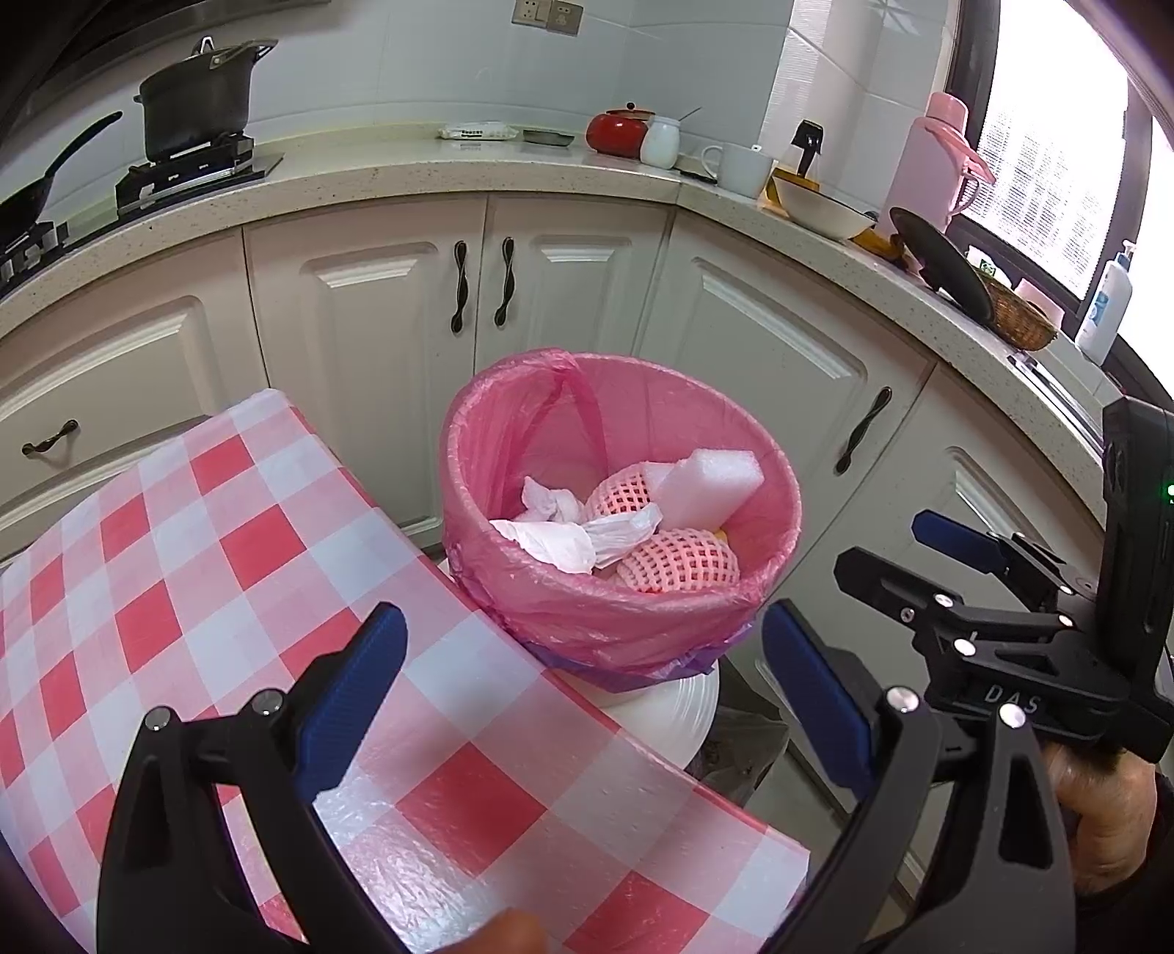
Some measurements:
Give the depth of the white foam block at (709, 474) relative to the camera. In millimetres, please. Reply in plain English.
From the lens, the white foam block at (709, 474) is about 290mm away.

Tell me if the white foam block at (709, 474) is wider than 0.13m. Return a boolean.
False

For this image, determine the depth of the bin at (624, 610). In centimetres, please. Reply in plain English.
In this image, the depth of the bin at (624, 610) is roughly 20.5cm.

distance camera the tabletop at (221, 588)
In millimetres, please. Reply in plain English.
From the viewpoint of this photo, the tabletop at (221, 588) is 226mm away.

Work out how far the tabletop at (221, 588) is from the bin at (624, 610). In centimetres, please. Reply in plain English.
The tabletop at (221, 588) and the bin at (624, 610) are 26.5cm apart.

